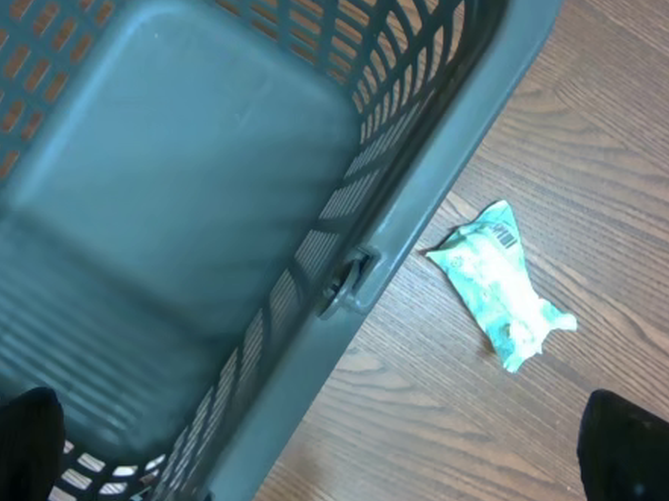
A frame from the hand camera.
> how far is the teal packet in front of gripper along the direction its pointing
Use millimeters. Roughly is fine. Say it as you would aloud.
three hundred eighteen millimetres
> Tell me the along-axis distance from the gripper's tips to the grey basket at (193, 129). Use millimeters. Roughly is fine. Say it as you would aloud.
three hundred forty-six millimetres
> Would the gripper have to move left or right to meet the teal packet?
right
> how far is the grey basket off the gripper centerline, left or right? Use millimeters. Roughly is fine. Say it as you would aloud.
left one hundred three millimetres
